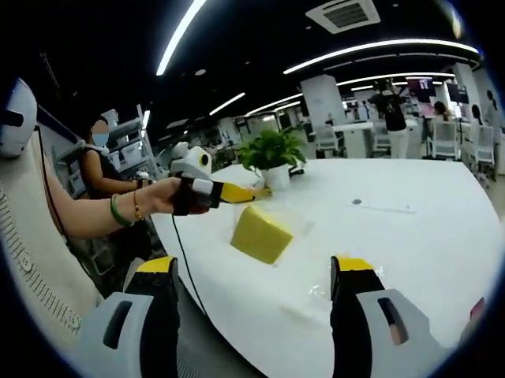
For my lab report, what is the width of the white pot at <276, 176> (meters)? 0.132
How much is the width of the yellow silicone block at <262, 239> (meters)? 0.080
Which is the more distant of the yellow silicone block at <262, 239> and the potted plant at <274, 151>? potted plant
I want to know how far the yellow silicone block at <262, 239> is from the potted plant at <274, 151>. Measure in meters. 0.617
